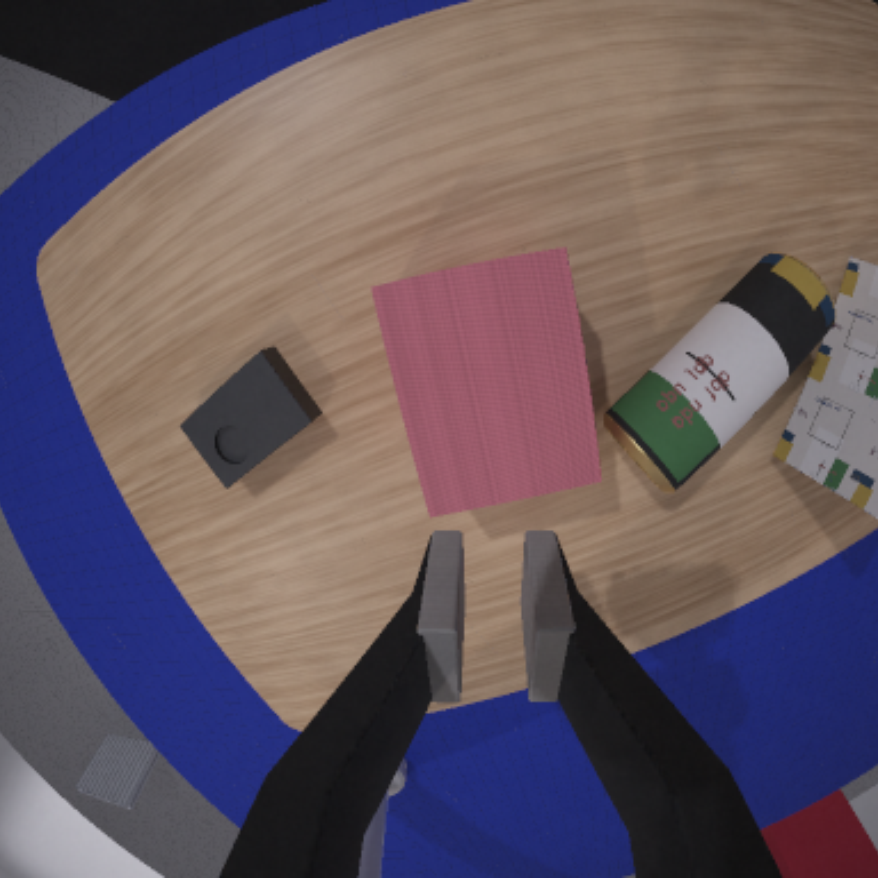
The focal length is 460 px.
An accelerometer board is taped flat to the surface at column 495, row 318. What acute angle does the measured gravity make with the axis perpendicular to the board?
0 deg
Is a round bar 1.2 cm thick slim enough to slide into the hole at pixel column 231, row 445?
yes
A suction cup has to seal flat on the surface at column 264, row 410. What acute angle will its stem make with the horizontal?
90 deg
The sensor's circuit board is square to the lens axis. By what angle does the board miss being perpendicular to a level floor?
72 deg
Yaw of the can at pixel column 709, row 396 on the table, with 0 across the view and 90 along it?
46 deg
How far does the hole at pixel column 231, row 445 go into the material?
0.4 cm
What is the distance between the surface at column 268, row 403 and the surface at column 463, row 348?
10.9 cm
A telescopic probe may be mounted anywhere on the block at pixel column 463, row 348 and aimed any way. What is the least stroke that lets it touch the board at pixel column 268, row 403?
5.2 cm
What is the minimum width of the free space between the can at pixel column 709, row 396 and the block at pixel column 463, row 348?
1.2 cm
